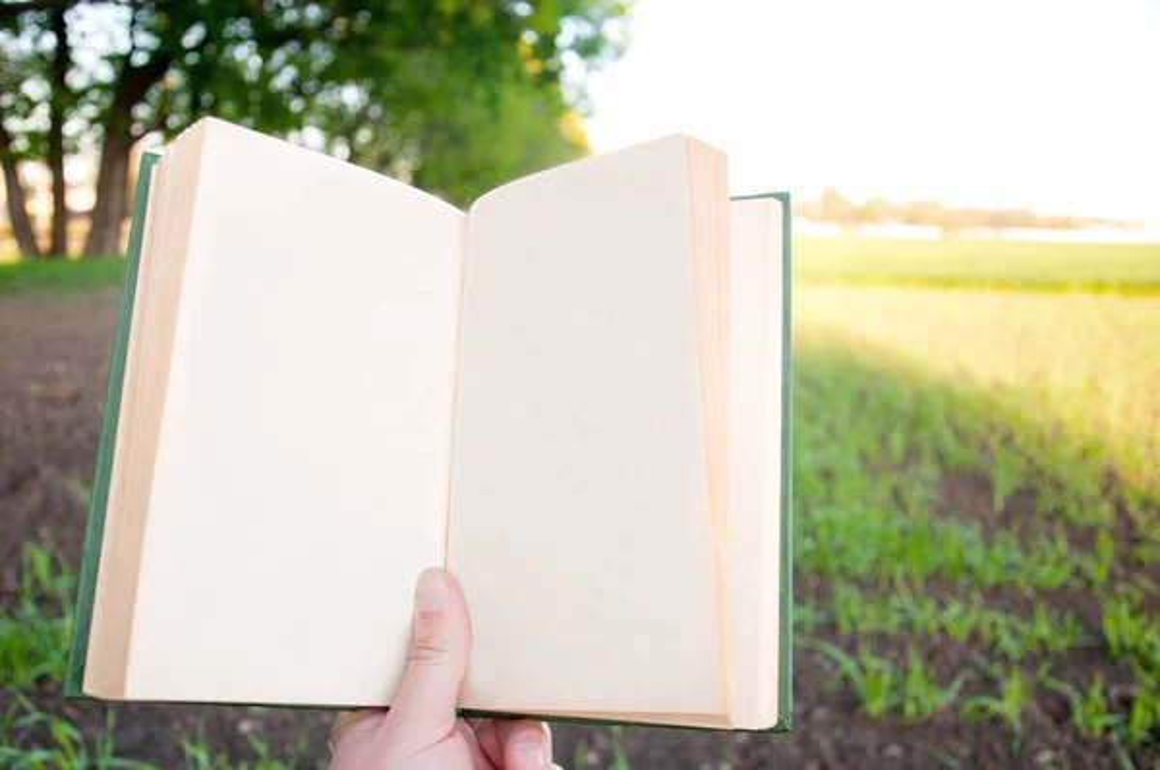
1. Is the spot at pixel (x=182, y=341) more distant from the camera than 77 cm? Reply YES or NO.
NO.
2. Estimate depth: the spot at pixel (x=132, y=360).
40.4 cm.
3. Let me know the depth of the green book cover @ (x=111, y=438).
40.1 cm.
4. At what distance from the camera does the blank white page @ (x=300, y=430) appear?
41.3 cm.
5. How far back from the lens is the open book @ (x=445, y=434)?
43.0 cm.
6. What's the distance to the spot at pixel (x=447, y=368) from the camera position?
43.5 cm.
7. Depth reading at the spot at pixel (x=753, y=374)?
41.2 cm.
